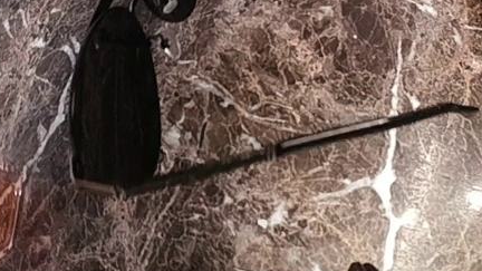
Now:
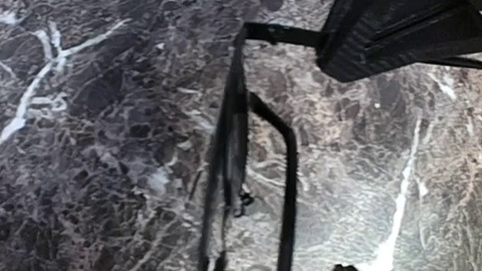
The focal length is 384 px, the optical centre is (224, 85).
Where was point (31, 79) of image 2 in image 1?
[65, 83]
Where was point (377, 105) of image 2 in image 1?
[355, 36]
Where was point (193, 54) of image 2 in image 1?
[185, 32]
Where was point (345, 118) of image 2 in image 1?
[325, 54]
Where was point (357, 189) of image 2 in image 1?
[347, 112]
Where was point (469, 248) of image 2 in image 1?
[478, 151]
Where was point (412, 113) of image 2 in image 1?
[391, 36]
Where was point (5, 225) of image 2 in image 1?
[61, 198]
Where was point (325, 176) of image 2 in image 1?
[314, 106]
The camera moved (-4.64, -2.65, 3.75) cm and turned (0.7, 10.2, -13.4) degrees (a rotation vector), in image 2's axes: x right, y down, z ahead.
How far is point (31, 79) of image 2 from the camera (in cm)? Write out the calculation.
Same point in image 1: (65, 83)
Lens distortion: too large to triangulate
Depth ≈ 19.8 cm
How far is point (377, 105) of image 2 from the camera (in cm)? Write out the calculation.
Same point in image 1: (355, 36)
Lens distortion: too large to triangulate
Depth ≈ 22.6 cm
